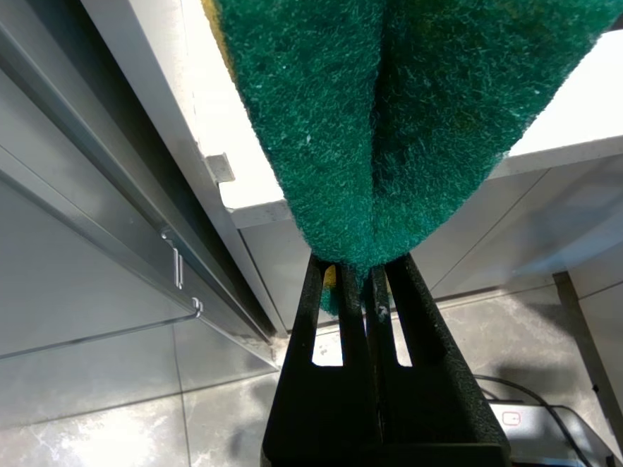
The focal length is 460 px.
Could you figure out which of the point at <197, 174> and the point at <114, 171> is farther away?
The point at <197, 174>
Do you think the point at <204, 187> or the point at <137, 230> is closer to the camera?
The point at <137, 230>
Report the depth value at the point at <547, 264>. (in m)
1.046 meters
Range to the point at <551, 223>? (in m)
0.734 meters
